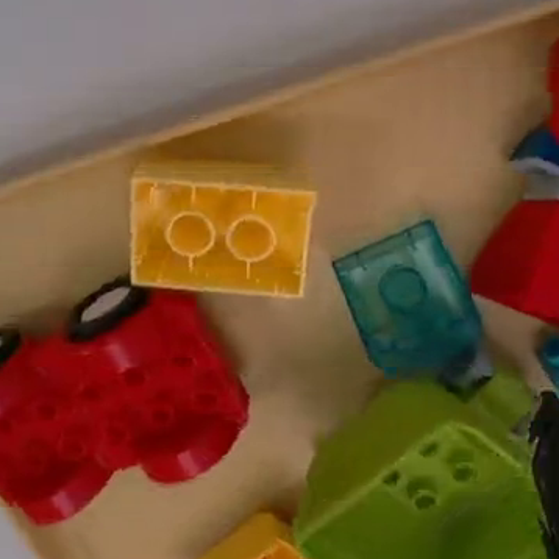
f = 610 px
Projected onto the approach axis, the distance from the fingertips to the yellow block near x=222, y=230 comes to 0.078 m.
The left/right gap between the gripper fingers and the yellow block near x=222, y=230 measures 0.004 m to the left.
